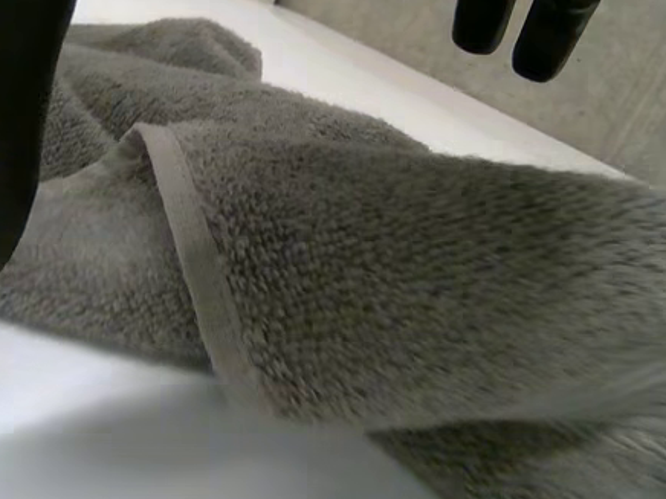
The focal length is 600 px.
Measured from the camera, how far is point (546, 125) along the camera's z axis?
0.698 meters

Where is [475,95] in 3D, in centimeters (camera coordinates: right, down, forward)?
(17.8, -19.3, 74.9)

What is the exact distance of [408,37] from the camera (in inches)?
31.57

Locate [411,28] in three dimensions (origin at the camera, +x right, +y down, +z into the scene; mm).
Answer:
(106, -298, 798)

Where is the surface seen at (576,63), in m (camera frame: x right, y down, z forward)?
(0.269, -0.207, 0.665)

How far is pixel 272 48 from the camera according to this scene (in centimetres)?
62.6

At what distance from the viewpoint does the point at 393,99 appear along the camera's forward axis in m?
0.599

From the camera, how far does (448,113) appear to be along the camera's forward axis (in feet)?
2.049

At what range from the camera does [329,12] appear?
887mm

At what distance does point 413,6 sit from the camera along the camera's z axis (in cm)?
79.1

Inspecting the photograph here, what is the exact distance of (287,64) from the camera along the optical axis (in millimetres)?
581

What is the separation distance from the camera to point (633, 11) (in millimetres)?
620
